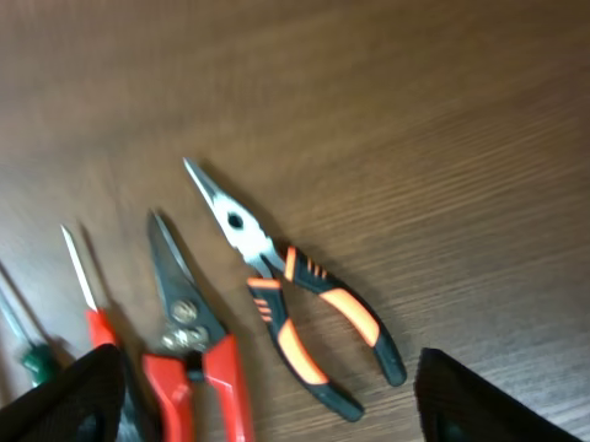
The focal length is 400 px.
pixel column 445, row 375 vs pixel column 187, row 305 nearer - Pixel column 445, row 375
pixel column 491, row 391 to pixel column 448, row 101 straight line - 19.8 cm
pixel column 162, row 370 observed depth - 20.5 cm
viewer distance to pixel column 272, row 213 - 22.7 cm
